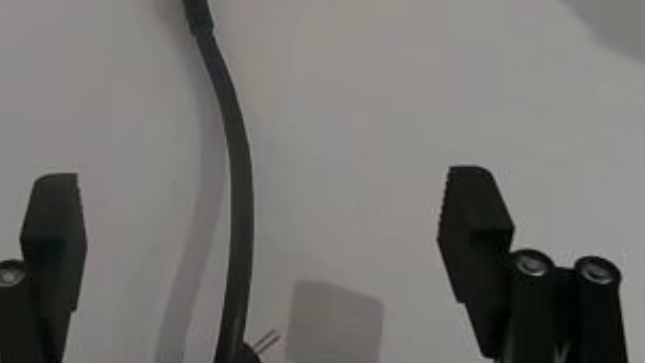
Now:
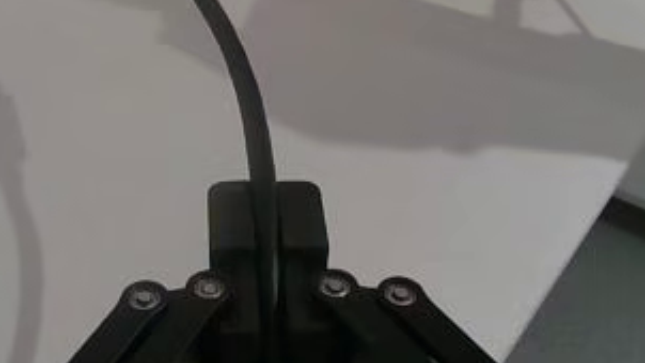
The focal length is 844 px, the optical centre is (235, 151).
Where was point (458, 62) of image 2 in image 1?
out of view
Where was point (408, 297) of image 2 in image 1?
on the gripper
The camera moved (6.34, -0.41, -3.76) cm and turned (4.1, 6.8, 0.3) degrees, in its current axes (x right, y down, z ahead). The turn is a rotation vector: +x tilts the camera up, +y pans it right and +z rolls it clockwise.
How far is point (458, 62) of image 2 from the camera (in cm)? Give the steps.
In image 1: out of view, so can't triangulate
Depth by eye ≈ 32.1 cm
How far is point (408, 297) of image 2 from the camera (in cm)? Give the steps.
In image 1: it moves with the camera, so can't triangulate
Depth by eye ≈ 14.4 cm
